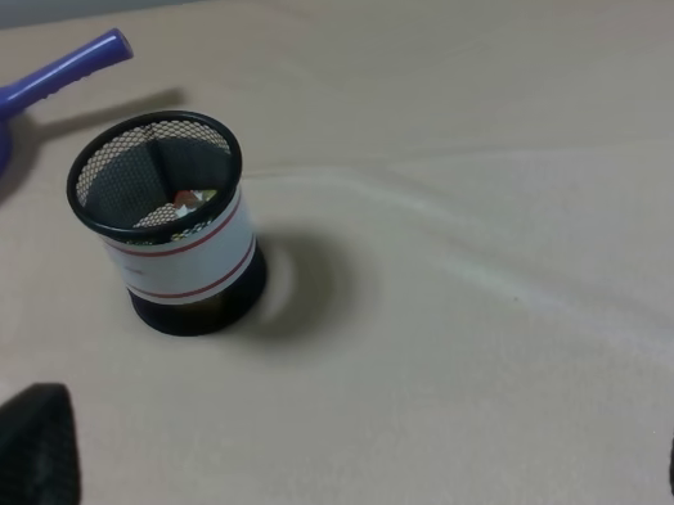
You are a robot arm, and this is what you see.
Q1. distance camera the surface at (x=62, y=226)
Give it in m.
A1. 0.518

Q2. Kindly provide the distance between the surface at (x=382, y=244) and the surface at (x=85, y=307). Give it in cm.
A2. 18.3

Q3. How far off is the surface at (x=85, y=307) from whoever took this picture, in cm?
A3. 47.5

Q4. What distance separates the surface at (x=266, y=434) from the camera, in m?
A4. 0.412

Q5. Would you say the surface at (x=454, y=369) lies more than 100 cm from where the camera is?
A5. No.

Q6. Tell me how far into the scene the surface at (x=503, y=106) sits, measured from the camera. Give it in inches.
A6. 21.8

